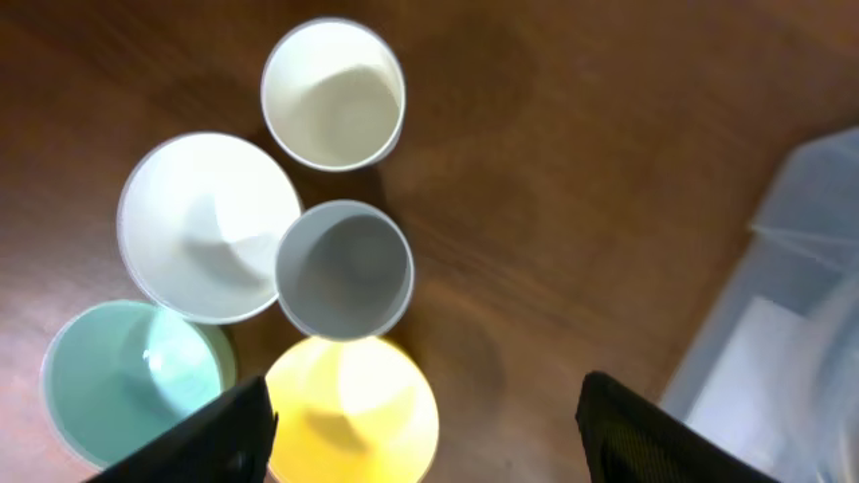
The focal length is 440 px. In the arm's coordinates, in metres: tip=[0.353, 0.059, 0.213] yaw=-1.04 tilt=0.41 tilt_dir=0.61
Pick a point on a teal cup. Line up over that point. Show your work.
Teal cup: at (138, 366)
Spot straight below the gripper: (439, 274)
Gap right in the image ≈ -0.229 m
Gap up in the image ≈ -0.076 m
Image right, in the arm's axes = (cos(yaw), sin(yaw)) = (cos(-1.04), sin(-1.04)) = (0.506, -0.862)
Image up, in the arm's axes = (-sin(yaw), cos(yaw)) = (0.862, 0.506)
Move = gap right × image right + gap up × image up = -0.229 × (0.506, -0.862) + (-0.076) × (0.862, 0.506) = (-0.181, 0.159) m
Target = tip + move = (0.353, 0.059) + (-0.181, 0.159) = (0.172, 0.218) m
Distance to move = √((-0.181)² + 0.159²) = 0.241 m
Lined up before moving (within 0.02 m)? 0.241 ≥ 0.02, so no
